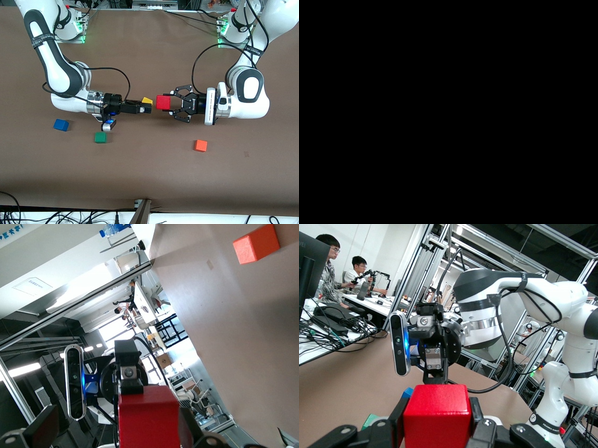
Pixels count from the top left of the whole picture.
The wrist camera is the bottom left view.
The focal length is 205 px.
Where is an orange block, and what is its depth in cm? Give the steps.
Location: (257, 243)
Edge pixels: (251, 232), (263, 257)
Apparent size = √((263 - 251)² + (257 - 232)²) = 28 px
Actual size ≈ 4.9 cm
Distance = focal length · actual size / apparent size = 205 · 4.9 / 28 = 35.9 cm
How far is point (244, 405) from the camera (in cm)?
95.5
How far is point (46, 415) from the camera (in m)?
0.13
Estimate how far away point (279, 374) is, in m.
0.56
